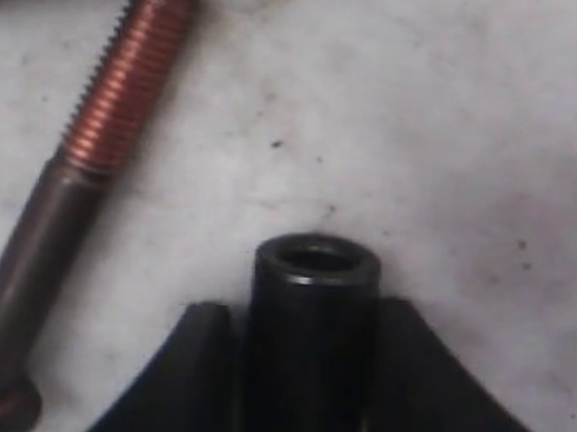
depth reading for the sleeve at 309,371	10.7 cm
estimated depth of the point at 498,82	10.6 cm
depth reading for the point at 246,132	11.1 cm
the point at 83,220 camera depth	11.0 cm
